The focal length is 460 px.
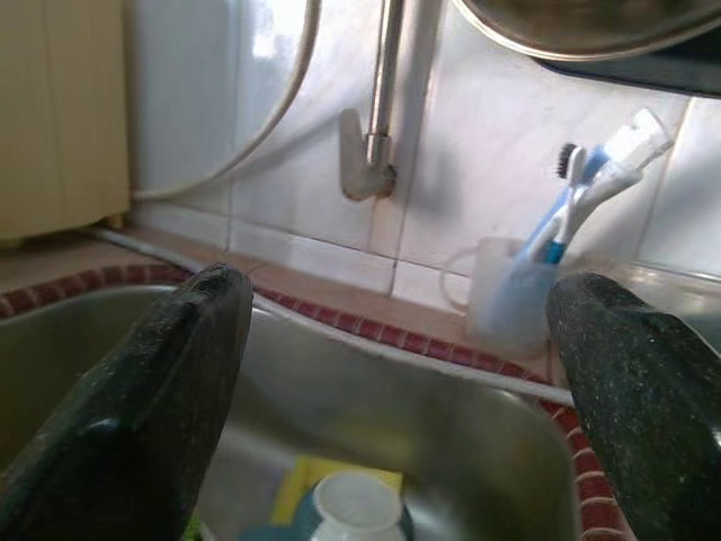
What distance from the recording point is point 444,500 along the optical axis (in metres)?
0.358

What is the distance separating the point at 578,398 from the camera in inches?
3.49

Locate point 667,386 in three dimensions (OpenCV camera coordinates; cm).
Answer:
(4.4, 1.7, 6.4)

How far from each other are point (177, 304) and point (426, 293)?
0.363 metres

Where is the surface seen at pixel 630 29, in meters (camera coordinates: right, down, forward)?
(0.162, -0.141, 0.271)

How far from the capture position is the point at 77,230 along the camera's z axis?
46.2 centimetres

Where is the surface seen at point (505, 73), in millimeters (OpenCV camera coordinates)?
(114, -150, 355)

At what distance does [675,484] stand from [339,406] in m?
0.338

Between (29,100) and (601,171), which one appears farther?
(29,100)

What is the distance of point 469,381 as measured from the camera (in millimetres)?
328

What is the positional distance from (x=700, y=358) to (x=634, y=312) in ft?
0.044

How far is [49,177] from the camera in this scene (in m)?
0.399

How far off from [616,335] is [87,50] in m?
0.491

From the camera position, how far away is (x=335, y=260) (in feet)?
1.484

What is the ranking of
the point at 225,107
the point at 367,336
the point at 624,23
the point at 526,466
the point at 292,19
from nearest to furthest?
1. the point at 624,23
2. the point at 526,466
3. the point at 367,336
4. the point at 292,19
5. the point at 225,107

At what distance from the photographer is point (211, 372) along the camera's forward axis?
75mm

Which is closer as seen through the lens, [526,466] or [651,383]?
[651,383]

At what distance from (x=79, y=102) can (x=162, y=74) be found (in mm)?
91

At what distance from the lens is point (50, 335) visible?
357 mm

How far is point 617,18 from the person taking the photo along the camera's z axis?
26.9cm

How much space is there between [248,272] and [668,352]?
413mm

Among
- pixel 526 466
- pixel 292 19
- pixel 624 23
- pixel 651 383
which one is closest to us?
pixel 651 383

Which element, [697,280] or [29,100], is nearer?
[697,280]
